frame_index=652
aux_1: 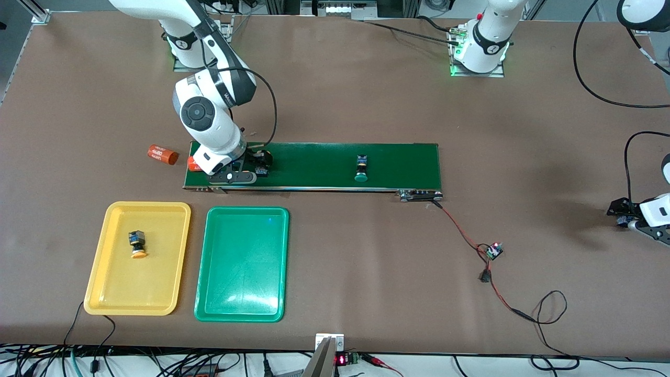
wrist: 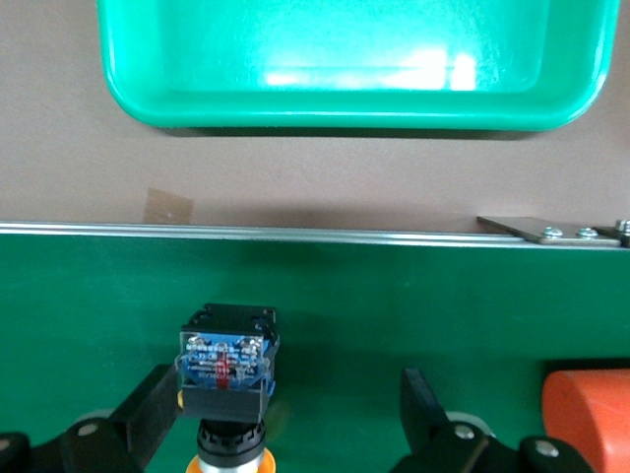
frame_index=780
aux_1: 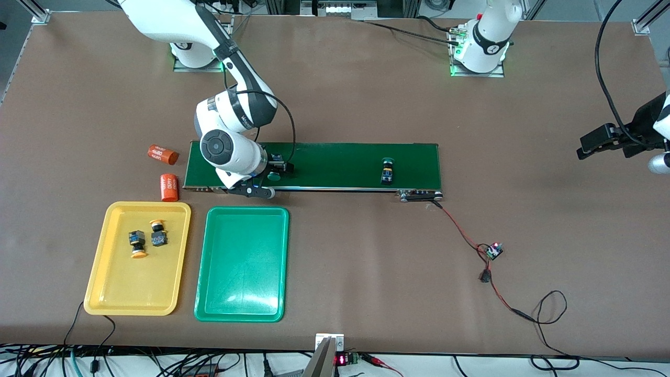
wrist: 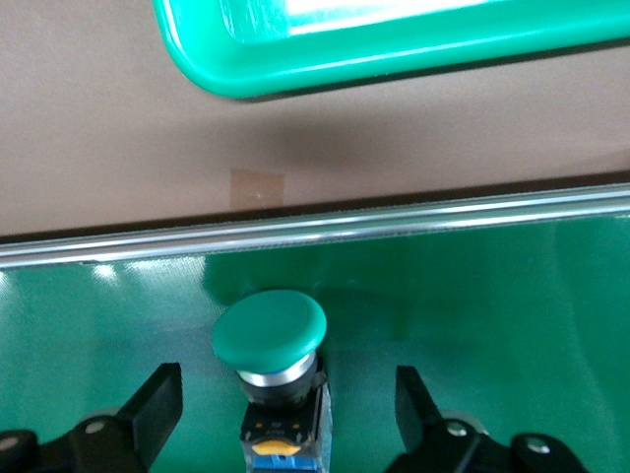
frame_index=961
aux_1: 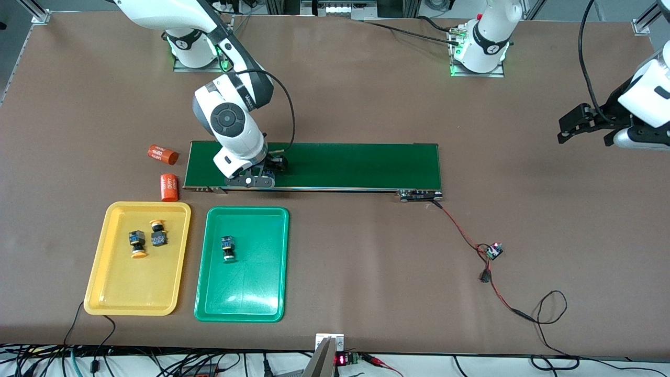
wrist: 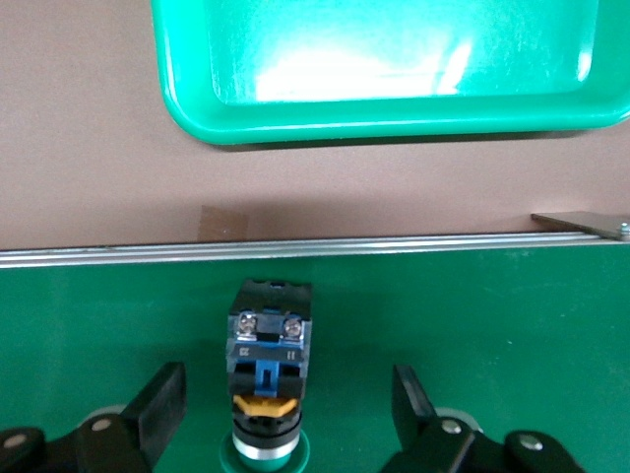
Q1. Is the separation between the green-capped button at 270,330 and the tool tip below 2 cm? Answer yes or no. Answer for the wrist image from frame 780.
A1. no

